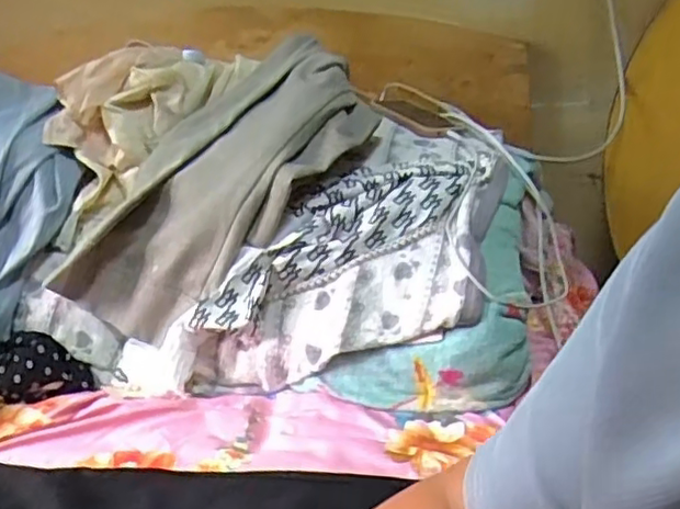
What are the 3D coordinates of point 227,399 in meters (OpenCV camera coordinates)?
(-0.144, 0.186, 0.879)

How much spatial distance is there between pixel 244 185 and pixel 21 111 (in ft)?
1.278

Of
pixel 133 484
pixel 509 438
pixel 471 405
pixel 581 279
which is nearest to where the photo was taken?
pixel 509 438

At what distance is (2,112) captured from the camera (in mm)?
1051

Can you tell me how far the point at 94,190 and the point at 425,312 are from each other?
53.9 centimetres

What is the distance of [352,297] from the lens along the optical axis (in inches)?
34.02

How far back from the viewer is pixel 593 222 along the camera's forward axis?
1549 mm

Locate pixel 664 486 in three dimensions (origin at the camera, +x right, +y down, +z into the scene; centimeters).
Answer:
(12.6, 9.0, 26.8)

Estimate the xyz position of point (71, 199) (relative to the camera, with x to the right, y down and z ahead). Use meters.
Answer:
(-0.394, -0.081, 1.011)

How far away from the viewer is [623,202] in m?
1.269

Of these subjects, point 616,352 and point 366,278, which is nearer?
point 616,352

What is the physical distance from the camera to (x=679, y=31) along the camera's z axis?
1.112 meters

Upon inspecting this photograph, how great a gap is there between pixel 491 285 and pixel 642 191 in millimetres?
560

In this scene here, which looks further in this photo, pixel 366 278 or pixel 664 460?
pixel 366 278

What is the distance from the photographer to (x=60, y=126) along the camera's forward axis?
1.048m

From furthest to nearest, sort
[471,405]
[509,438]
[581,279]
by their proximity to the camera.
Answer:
[581,279] → [471,405] → [509,438]

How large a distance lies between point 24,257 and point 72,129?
0.218 metres

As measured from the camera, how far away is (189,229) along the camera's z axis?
96.3 cm

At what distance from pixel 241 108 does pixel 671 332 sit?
0.916 m

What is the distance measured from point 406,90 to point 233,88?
0.383 metres

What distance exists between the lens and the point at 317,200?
3.157 ft

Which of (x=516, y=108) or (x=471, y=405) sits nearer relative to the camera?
(x=471, y=405)

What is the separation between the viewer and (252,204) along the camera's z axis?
931 millimetres
